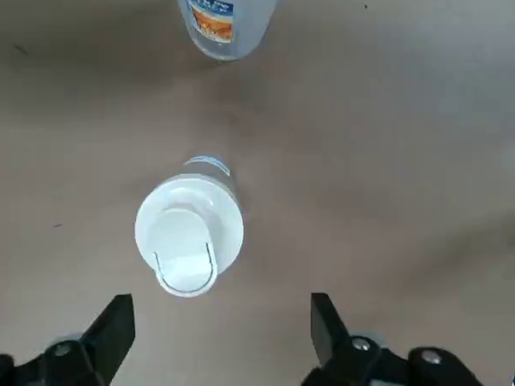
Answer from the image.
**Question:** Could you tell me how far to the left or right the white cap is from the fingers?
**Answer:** left by 1.6 cm

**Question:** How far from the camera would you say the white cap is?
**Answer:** 14.9 cm

